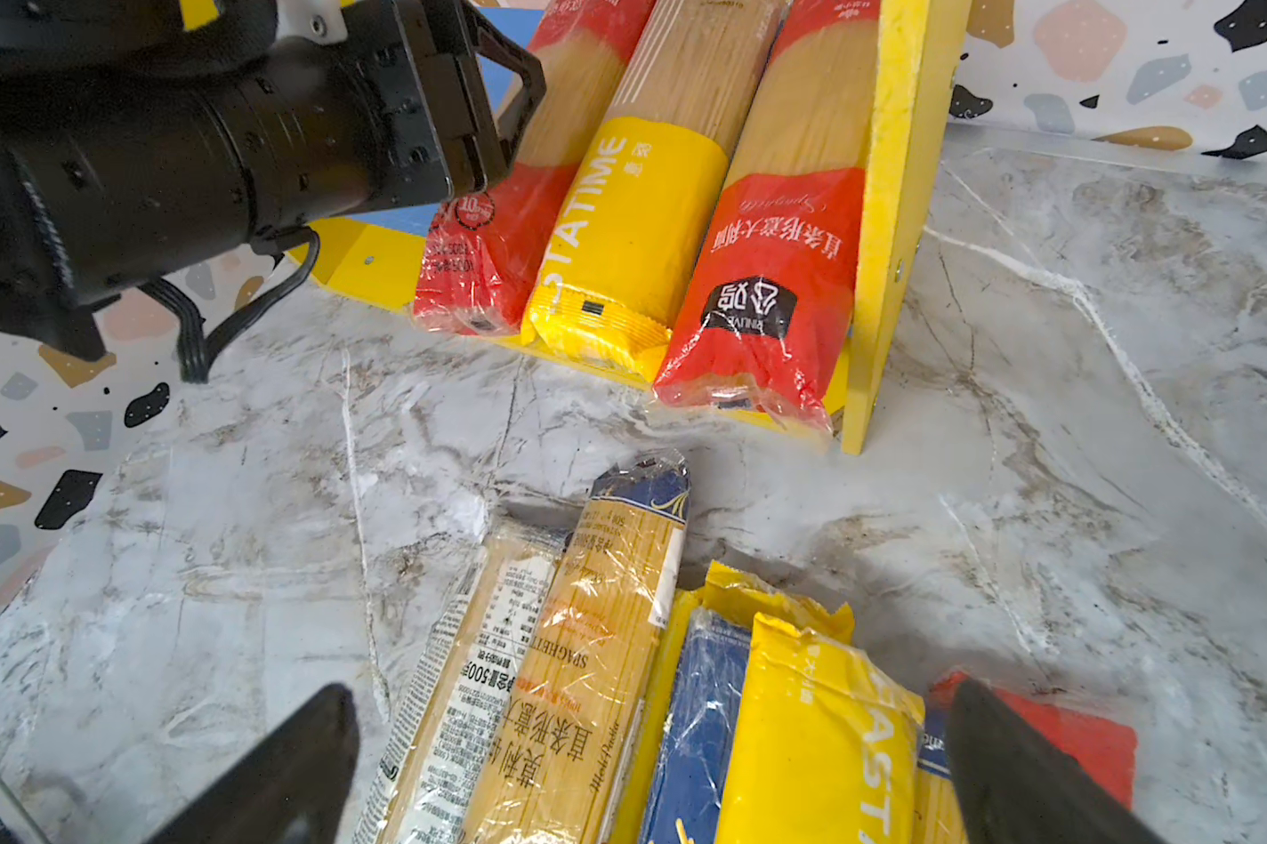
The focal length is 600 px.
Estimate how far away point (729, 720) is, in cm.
28.5
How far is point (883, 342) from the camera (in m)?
0.31
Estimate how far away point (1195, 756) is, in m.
0.29
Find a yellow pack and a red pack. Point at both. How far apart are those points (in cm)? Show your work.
Yellow pack: pixel (817, 819), depth ≈ 24.4 cm
Red pack: pixel (490, 230), depth ≈ 29.0 cm
Offset across the image ≈ 27.6 cm
Depth offset = 29.0 − 24.4 = 4.6 cm
Total distance = √(offset across the image² + depth offset²) = √(27.6² + 4.6²) = 28.0 cm
